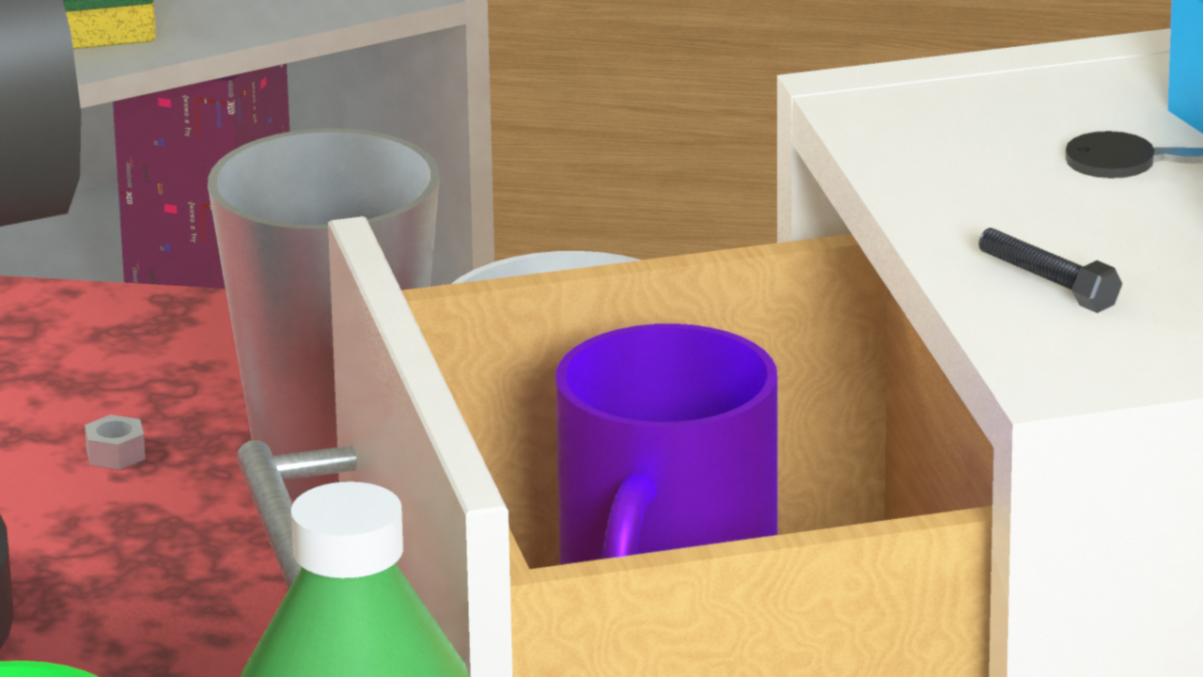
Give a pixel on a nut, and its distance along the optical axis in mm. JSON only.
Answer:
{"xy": [115, 442], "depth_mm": 1863}

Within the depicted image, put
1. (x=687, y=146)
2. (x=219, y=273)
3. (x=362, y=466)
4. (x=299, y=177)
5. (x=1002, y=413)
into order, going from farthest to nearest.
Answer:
(x=687, y=146) → (x=219, y=273) → (x=299, y=177) → (x=362, y=466) → (x=1002, y=413)

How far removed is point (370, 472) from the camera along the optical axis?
5.447 feet

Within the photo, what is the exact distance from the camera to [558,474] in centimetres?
165.2

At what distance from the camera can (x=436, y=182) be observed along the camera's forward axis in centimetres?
181.2

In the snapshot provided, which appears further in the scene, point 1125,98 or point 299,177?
point 299,177

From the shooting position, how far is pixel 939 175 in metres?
1.658

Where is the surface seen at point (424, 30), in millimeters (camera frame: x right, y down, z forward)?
(-100, -174, 3051)

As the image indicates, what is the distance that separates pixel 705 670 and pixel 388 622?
125mm

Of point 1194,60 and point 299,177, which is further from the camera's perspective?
point 299,177

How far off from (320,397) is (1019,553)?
1.176ft

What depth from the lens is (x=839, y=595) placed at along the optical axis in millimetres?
1557

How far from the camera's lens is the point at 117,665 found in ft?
5.742

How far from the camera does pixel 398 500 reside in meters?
1.474

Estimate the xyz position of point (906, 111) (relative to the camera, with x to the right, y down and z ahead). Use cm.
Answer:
(9.6, -7.1, 169.9)

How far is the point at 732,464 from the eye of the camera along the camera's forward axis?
1.625m

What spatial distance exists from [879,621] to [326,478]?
1.067 feet

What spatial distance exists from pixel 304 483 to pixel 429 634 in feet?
1.193
